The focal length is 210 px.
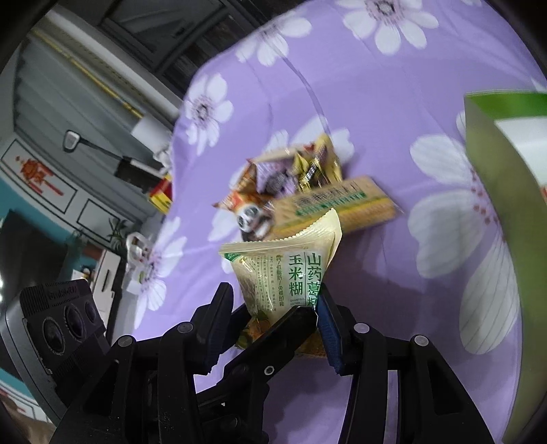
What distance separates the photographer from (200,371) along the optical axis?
0.066 metres

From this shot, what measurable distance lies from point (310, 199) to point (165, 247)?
13.55 inches

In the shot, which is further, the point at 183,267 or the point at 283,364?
the point at 183,267

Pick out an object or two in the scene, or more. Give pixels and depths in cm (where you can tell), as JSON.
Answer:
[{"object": "cream snack pouch", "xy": [287, 273], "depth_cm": 11.5}, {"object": "box", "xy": [506, 170]}]

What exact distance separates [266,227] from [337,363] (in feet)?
0.637

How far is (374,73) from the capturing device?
27.7cm

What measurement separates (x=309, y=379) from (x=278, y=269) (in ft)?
0.346

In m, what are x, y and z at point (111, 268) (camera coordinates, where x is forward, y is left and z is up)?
(1.587, 1.544, -0.332)

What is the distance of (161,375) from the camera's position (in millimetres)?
48

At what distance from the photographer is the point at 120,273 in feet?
5.430

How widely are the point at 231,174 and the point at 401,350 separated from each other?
0.383 m

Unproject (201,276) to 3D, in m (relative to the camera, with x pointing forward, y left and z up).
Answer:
(0.293, 0.103, -0.062)

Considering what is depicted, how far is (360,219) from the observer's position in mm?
159

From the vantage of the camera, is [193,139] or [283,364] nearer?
[283,364]

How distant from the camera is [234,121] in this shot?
496 millimetres

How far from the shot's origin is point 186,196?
18.62 inches

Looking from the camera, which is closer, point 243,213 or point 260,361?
point 260,361

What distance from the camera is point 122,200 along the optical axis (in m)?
1.777
